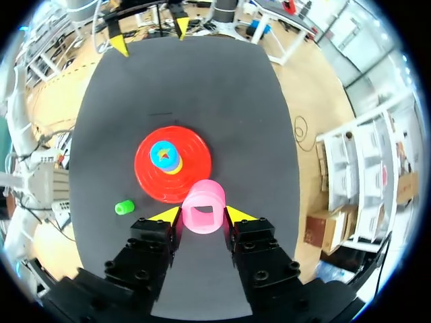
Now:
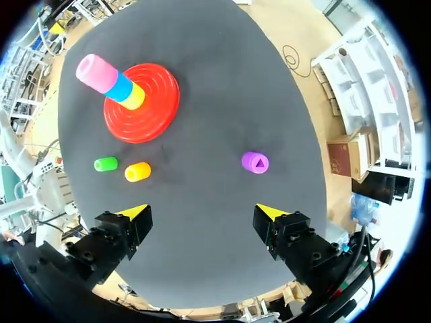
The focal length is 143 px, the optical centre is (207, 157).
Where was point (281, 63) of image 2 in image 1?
[295, 165]
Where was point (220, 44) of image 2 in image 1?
[256, 135]
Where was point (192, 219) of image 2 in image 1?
[185, 268]
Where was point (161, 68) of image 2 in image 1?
[202, 143]
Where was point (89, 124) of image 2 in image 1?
[111, 154]
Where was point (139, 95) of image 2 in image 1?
[178, 166]
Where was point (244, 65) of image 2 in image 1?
[267, 163]
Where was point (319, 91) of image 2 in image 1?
[315, 167]
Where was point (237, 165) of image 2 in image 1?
hidden
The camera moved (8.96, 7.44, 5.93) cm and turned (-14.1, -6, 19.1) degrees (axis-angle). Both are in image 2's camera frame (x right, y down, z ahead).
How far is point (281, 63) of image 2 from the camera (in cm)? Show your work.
Match in image 1: (295, 165)
Lens distortion: too large to triangulate
Depth ≈ 24.5 cm
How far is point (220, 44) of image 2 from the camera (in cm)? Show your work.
Match in image 1: (256, 135)
Lens distortion: too large to triangulate
Depth ≈ 24.7 cm
